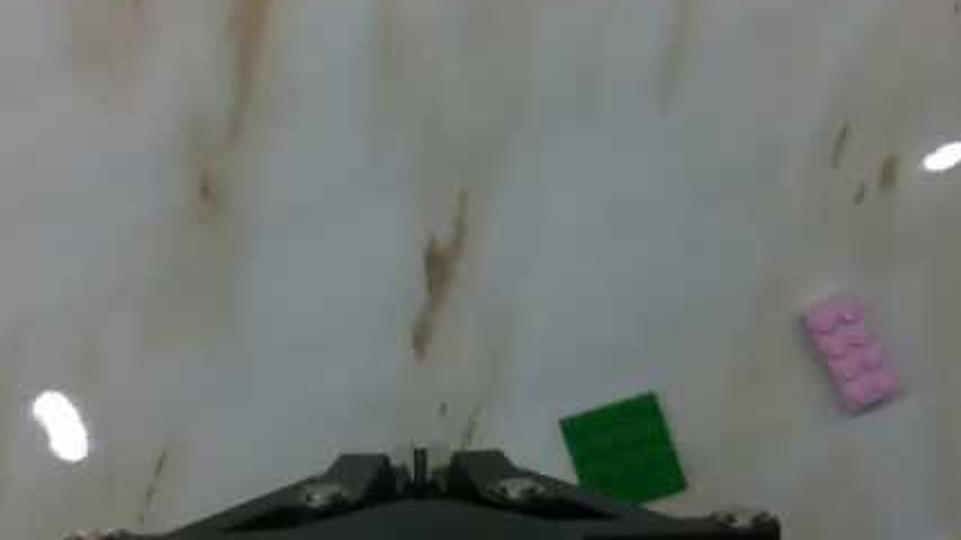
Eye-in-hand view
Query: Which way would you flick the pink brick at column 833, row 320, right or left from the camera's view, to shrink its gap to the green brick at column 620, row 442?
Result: left
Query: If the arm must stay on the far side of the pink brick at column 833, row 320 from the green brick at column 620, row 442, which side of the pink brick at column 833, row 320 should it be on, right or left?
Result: right
